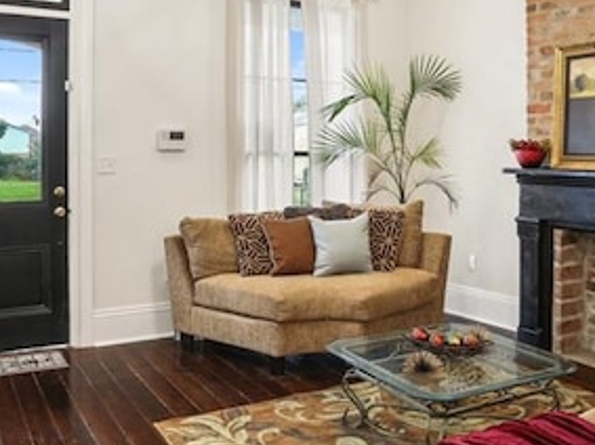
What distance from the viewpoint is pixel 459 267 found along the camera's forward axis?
5.30 m

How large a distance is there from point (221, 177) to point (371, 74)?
1.56m

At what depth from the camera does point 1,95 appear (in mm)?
4200

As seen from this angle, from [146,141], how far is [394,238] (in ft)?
5.99

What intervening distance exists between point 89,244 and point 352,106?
7.53ft

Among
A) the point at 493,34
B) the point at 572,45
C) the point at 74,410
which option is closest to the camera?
the point at 74,410

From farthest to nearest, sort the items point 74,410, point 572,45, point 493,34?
point 493,34
point 572,45
point 74,410

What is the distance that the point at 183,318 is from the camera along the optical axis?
4406 mm

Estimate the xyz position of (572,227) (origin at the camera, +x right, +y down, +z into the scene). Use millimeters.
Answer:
(1684, 24, 4050)

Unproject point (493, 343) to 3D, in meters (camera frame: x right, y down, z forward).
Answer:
(0.91, 0.55, 3.13)

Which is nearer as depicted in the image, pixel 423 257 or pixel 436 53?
pixel 423 257

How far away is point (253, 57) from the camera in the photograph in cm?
490

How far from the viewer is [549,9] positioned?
13.8ft

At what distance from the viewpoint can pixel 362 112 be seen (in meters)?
5.40

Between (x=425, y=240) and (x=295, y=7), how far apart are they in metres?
2.10

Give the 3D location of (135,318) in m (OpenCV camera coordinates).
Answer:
(-1.10, 0.64, 4.66)

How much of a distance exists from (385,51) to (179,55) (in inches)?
72.0

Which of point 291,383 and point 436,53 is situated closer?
point 291,383

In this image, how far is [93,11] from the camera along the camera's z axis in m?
4.37

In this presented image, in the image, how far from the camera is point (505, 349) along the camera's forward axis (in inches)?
121

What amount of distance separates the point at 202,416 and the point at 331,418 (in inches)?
24.3

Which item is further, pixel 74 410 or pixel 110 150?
pixel 110 150

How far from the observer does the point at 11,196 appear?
4.28m
